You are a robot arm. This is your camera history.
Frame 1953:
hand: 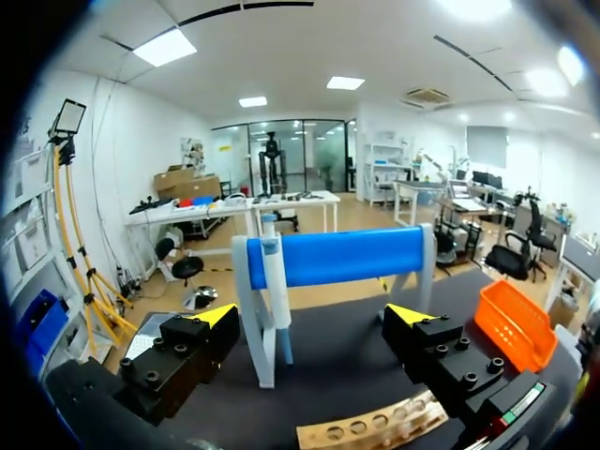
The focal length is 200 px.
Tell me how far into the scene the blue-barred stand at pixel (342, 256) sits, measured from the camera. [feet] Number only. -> 0.9
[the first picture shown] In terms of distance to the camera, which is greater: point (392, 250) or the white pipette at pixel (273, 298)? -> point (392, 250)
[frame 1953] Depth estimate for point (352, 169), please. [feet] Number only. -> 18.6
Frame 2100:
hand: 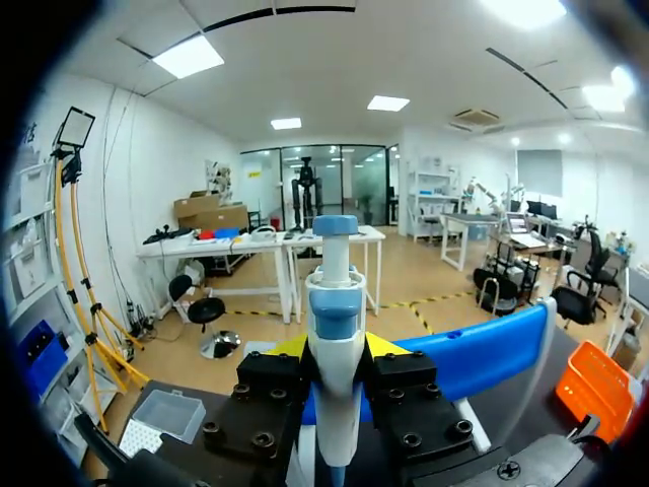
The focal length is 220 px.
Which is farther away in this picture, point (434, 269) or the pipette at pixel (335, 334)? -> point (434, 269)
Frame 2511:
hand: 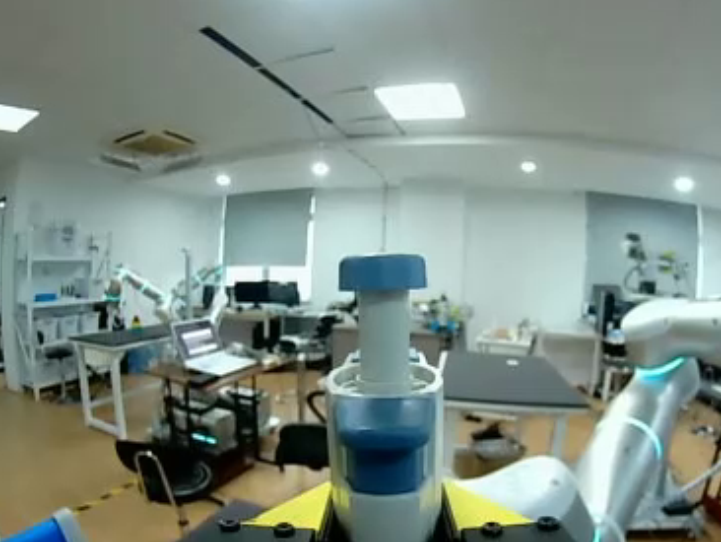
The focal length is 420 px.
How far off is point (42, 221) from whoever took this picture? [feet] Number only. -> 12.4
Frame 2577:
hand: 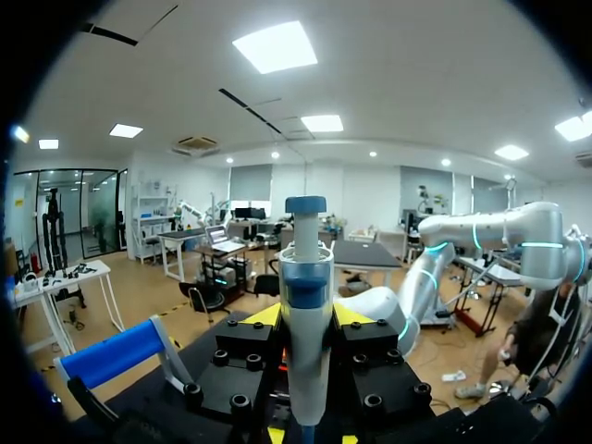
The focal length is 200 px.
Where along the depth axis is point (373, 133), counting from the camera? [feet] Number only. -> 10.0
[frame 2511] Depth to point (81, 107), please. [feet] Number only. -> 8.8
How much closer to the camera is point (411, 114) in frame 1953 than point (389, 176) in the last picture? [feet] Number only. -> 3.1
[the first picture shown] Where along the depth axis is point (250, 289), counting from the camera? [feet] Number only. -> 0.8
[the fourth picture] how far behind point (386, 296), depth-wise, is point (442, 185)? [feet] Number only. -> 13.4
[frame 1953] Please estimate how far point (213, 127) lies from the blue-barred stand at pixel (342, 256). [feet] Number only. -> 20.5
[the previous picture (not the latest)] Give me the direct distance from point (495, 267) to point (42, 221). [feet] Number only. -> 18.1
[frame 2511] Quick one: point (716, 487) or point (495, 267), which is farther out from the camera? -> point (495, 267)
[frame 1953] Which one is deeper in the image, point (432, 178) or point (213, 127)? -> point (213, 127)
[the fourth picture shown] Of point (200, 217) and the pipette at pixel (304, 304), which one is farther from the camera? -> point (200, 217)
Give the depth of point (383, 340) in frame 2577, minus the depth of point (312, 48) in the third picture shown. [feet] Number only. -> -7.4
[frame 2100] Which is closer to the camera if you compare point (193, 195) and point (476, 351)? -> point (476, 351)
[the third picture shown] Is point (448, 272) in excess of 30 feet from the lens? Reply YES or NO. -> NO
